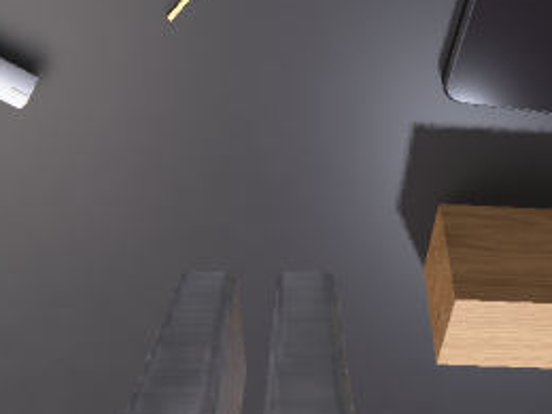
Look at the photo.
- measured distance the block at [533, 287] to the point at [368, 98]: 0.107 m
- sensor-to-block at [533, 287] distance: 0.339 m
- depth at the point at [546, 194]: 0.366 m
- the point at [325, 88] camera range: 0.327 m
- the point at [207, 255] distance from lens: 0.403 m
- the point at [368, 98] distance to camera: 0.330 m
